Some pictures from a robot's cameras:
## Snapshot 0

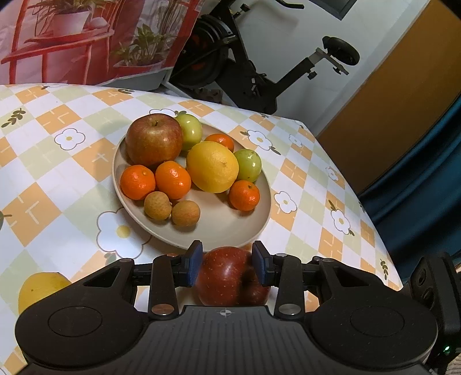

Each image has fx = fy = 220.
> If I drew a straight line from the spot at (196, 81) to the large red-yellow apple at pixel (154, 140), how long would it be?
119.4 centimetres
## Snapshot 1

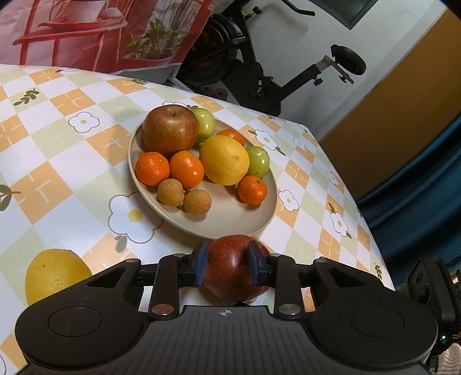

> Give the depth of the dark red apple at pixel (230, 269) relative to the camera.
14.4 centimetres
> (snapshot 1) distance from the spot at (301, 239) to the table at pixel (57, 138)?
35.4 centimetres
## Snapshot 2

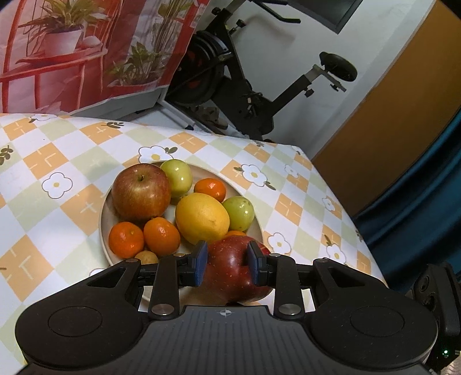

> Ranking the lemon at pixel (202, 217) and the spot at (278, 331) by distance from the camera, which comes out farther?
The lemon at pixel (202, 217)
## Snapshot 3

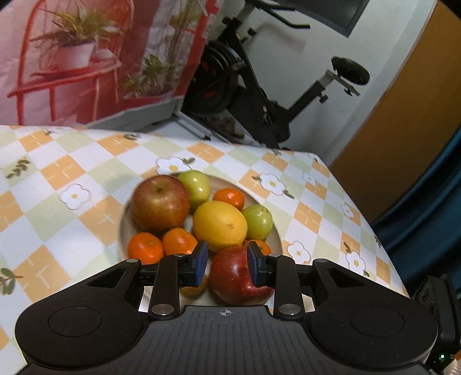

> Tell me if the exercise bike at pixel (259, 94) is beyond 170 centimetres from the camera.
No
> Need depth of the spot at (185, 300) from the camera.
19.8 centimetres
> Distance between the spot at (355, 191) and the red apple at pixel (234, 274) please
80.4 centimetres
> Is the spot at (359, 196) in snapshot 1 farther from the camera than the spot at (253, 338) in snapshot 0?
Yes
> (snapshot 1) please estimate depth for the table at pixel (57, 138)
19.0 centimetres
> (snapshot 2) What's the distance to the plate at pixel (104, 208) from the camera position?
20.2 centimetres
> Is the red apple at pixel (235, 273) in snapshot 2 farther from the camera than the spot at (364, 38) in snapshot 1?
No
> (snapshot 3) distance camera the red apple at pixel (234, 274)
18.0 centimetres
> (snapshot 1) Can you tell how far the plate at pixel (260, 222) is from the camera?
25.1 centimetres
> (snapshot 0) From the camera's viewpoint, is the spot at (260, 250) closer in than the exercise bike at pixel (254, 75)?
Yes
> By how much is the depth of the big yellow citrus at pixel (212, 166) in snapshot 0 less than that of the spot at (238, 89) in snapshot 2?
86.3 centimetres
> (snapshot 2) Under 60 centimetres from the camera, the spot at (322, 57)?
No
